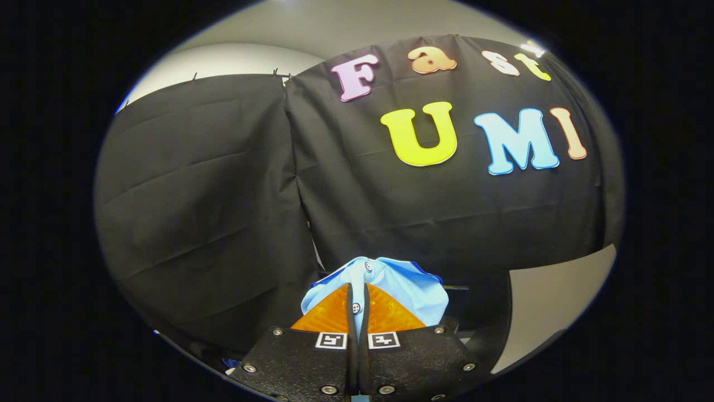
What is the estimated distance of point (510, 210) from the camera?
0.585 metres

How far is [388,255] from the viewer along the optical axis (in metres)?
0.856

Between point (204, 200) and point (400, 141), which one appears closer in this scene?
point (204, 200)

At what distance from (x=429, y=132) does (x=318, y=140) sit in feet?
1.712

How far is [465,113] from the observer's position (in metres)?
0.583

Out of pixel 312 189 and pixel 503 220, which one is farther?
pixel 312 189

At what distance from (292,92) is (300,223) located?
2.913 ft

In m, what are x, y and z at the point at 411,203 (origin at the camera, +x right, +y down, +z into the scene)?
(0.215, -0.025, 0.778)

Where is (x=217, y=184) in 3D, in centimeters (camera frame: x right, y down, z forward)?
(-59.1, -11.3, 57.0)

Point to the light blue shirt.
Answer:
(401,285)

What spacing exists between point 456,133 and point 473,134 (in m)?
0.075

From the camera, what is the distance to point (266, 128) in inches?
29.92

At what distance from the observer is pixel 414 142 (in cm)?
71.9

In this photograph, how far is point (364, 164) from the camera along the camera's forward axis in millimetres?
800

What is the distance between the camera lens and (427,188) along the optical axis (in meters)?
0.743

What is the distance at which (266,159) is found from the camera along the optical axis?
0.759 m

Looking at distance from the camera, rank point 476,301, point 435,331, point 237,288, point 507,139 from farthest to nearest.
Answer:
point 476,301 → point 237,288 → point 507,139 → point 435,331

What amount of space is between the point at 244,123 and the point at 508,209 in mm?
1296
